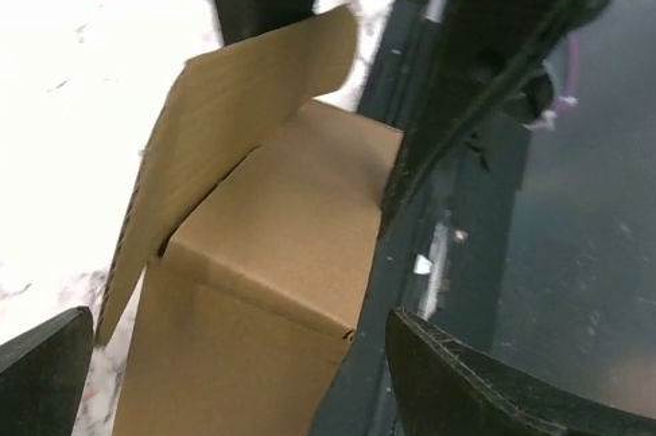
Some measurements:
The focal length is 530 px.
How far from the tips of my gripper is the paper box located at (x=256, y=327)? About 0.024 meters.
